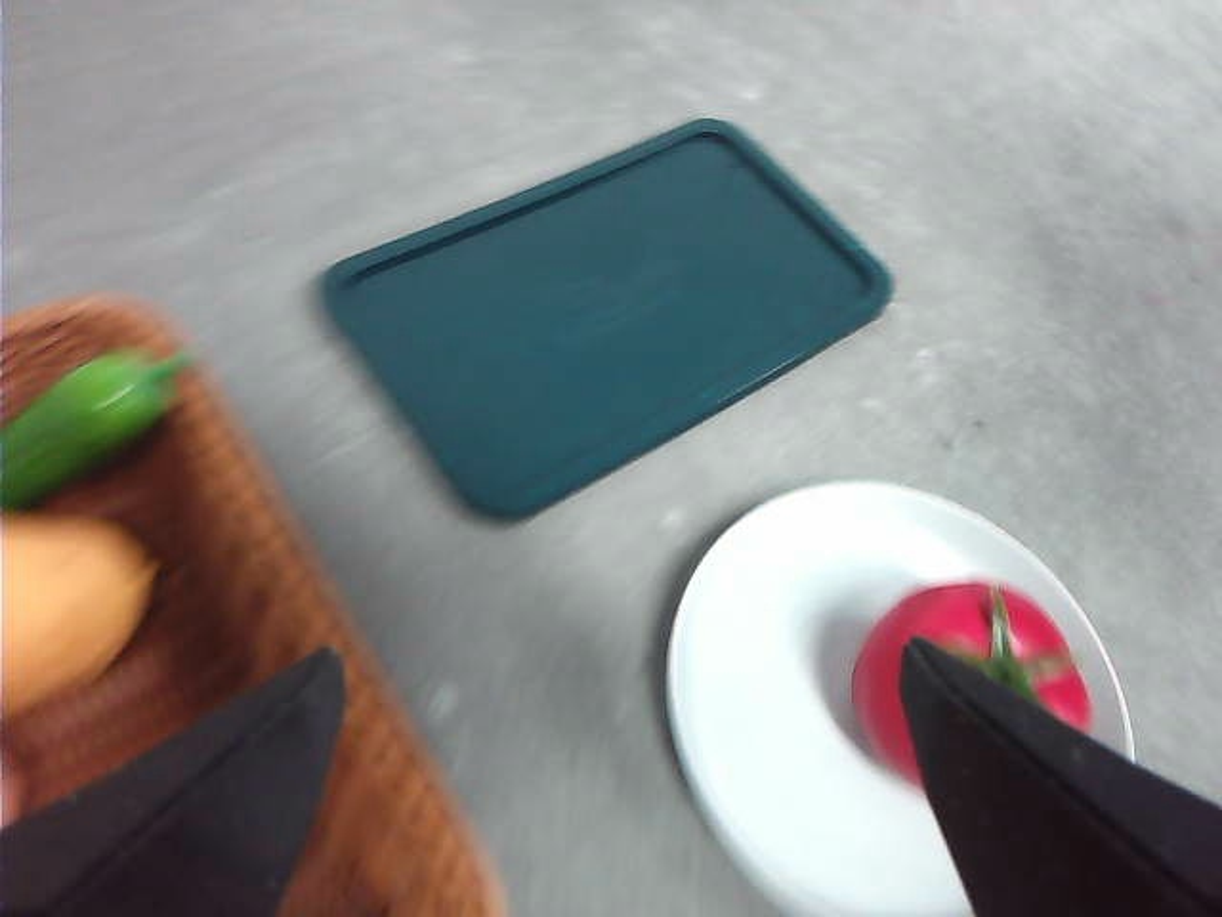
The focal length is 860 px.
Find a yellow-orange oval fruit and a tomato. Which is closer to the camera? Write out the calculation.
Yellow-orange oval fruit: pixel (79, 574), depth ≈ 28.1 cm
Tomato: pixel (990, 625), depth ≈ 31.3 cm
Comparison: 28.1 < 31.3
Answer: yellow-orange oval fruit
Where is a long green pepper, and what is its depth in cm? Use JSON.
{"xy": [73, 428], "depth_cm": 29.9}
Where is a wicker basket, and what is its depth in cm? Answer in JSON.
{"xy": [243, 600], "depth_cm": 31.2}
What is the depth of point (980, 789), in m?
0.10
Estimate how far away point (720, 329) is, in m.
0.44
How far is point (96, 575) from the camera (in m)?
0.28
